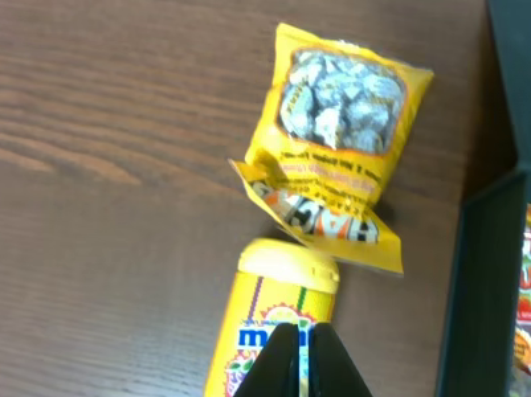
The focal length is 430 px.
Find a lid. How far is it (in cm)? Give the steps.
Pixel: (285, 261)
Opposite edges: (242, 251), (337, 275)
Apparent size = √((337 − 242)² + (275 − 251)²) = 98 px
Actual size ≈ 5.2 cm
Distance from the camera = focal length × actual size ÷ apparent size = 430 × 5.2 ÷ 98 = 22.8 cm
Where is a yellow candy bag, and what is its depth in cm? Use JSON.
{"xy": [343, 99], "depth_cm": 26.6}
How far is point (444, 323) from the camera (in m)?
0.266
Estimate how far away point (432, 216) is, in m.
0.282
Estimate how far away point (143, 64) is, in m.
0.309
